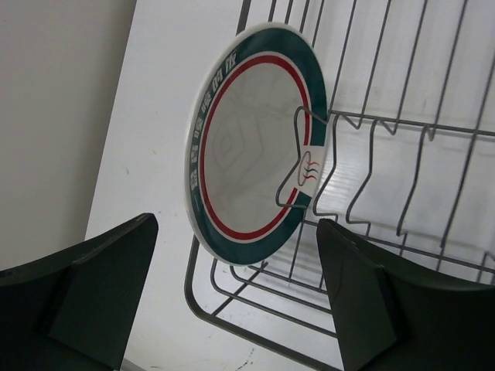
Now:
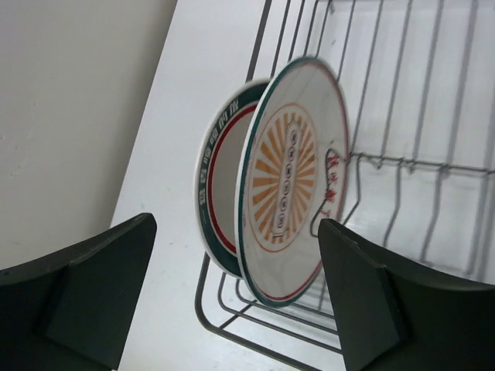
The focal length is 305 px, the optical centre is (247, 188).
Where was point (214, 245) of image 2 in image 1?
[207, 233]
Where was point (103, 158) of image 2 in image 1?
[79, 120]
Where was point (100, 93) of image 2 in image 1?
[70, 40]
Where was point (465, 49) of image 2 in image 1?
out of view
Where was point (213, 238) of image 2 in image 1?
[206, 225]
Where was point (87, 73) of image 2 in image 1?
[51, 14]
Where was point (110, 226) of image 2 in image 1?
[91, 195]
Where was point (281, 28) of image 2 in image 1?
out of view
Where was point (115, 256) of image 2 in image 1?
on the gripper
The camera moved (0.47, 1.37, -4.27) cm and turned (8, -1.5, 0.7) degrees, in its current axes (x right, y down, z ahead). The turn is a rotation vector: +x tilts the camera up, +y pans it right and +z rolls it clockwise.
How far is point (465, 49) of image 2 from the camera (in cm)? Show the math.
Match in image 1: out of view, so can't triangulate
Depth by eye ≈ 32.3 cm
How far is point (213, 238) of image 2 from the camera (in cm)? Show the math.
Match in image 1: (206, 225)
Lens distortion: small
With the camera's turn undone = (206, 225) rotated by (-8, 1.5, -0.7) degrees = (214, 270)
Parallax in y = 270 − 238 = 32 px
Pixels from centre = 270 − 188 = 82 px
Depth = (focal length × move down − pixels from centre × move ahead) ÷ parallax = (305 × 1.37 − 82 × (-4.27)) ÷ 32 = (417.85 − (-350.14)) ÷ 32 = 767.99 ÷ 32 = 24.0 cm
